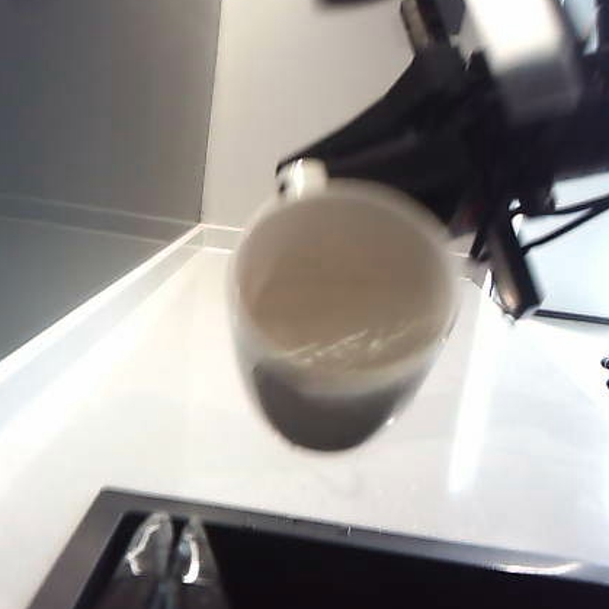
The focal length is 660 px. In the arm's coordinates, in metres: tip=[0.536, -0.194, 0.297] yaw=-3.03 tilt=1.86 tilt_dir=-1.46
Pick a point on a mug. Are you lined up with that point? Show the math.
Mug: at (342, 287)
Where the gripper would land if lowered straight down: below the image
Gap right in the image ≈ 0.051 m
Gap up in the image ≈ 0.173 m
Image right, in the arm's axes = (cos(yaw), sin(yaw)) = (cos(-3.03), sin(-3.03)) = (-0.994, -0.111)
Image up, in the arm's axes = (-sin(yaw), cos(yaw)) = (0.111, -0.994)
Move = gap right · image right + gap up · image up = 0.051 · (-0.994, -0.111) + 0.173 · (0.111, -0.994) = (-0.031, -0.178) m
Target = tip + move = (0.536, -0.194) + (-0.031, -0.178) = (0.505, -0.372) m
Length of the move = √((-0.031)² + (-0.178)²) = 0.181 m
Lined up (within 0.02 m)? 0.181 ≥ 0.02, so no
